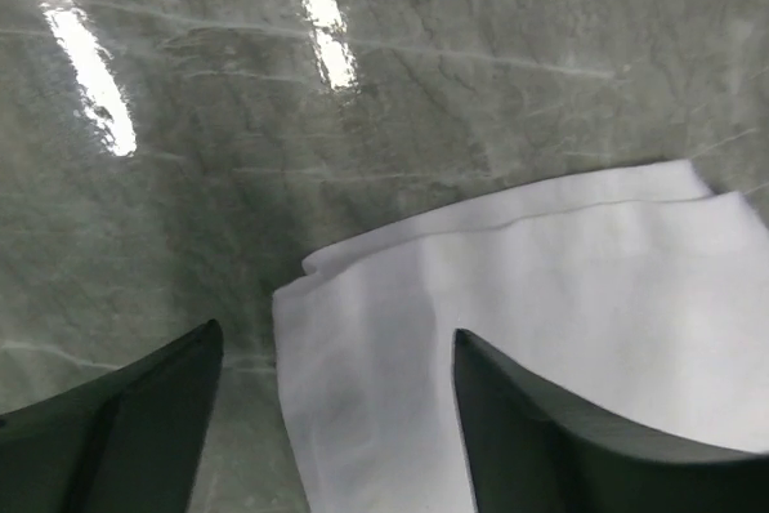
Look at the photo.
How far in front of the end effector tip, along its axis, is the white t-shirt at (524, 262)? Tell me briefly.
Looks like 0.03 m.
how far left-right is the white t-shirt at (524, 262) relative to the hand
Tell me briefly.
Estimate: 0.06 m to the right.
